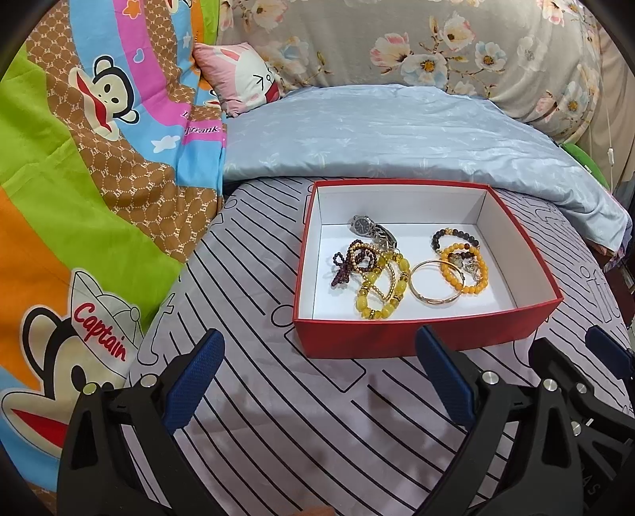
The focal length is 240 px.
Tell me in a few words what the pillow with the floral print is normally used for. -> Resting the head on
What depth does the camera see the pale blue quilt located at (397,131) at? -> Estimated at 0.477m.
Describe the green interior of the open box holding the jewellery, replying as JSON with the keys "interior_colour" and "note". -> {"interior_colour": "white", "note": "The inside of the box is white, not green."}
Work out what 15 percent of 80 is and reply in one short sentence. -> 15 percent of 80 is 12.
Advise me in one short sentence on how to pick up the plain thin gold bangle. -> Grip its rim gently so that it doesn't bend or snag the beads nearby.
